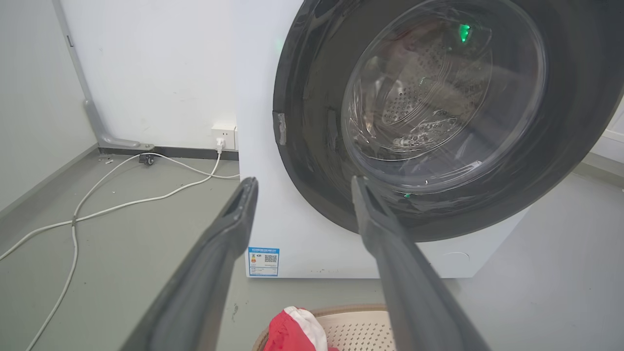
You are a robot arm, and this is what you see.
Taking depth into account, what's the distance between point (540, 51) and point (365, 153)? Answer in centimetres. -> 28.2 cm
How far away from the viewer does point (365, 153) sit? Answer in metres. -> 0.422 m
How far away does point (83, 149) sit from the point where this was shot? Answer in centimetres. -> 92.3 cm
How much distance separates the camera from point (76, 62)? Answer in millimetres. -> 825 mm
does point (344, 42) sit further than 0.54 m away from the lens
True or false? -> false
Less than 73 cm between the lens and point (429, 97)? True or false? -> true
